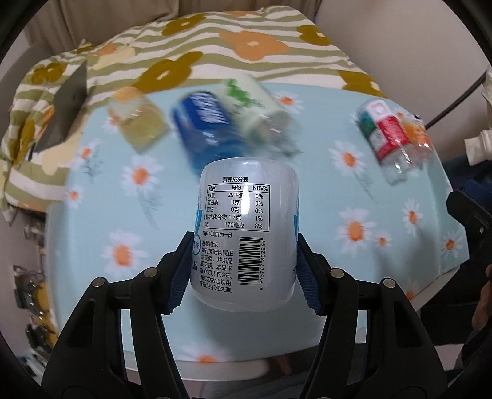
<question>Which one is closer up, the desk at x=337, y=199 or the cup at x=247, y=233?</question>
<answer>the cup</answer>
